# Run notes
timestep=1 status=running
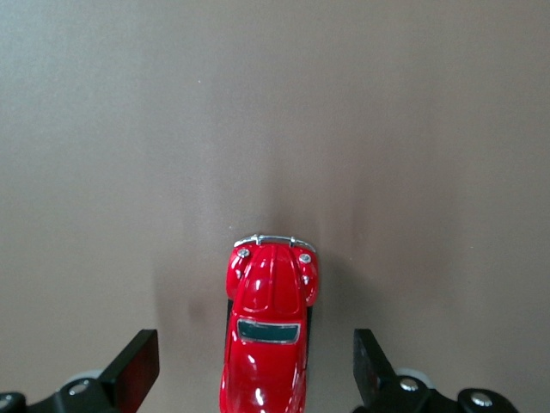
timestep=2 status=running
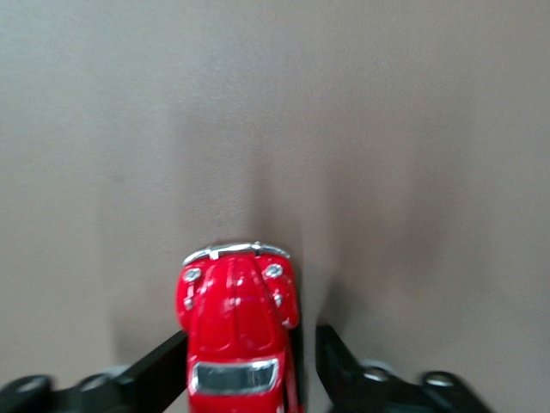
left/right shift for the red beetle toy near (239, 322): 0.3 cm left
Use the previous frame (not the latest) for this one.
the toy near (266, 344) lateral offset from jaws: 0.6 cm right
